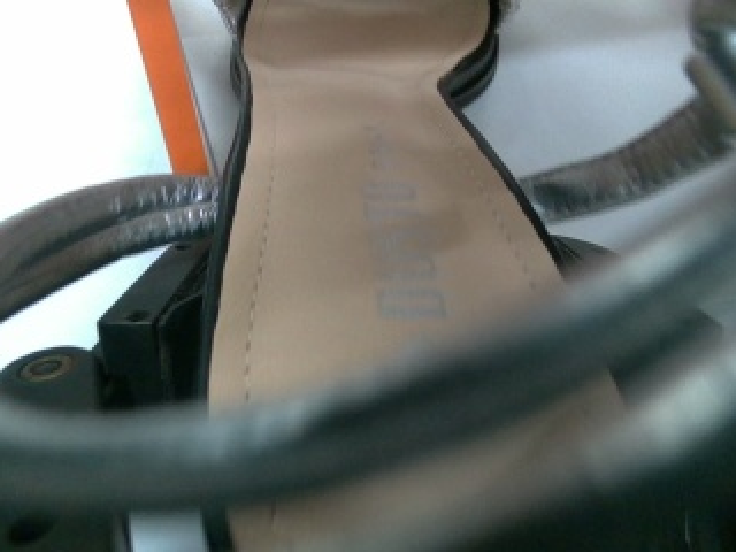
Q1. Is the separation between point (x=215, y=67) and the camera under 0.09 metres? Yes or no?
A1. No.

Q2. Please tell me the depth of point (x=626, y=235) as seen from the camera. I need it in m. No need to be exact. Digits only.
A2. 0.14

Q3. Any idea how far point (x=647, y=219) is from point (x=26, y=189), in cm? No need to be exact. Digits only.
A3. 18

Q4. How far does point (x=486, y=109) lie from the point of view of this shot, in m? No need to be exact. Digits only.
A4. 0.17

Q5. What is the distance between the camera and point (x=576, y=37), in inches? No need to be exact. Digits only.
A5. 8

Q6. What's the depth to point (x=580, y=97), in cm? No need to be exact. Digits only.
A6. 18

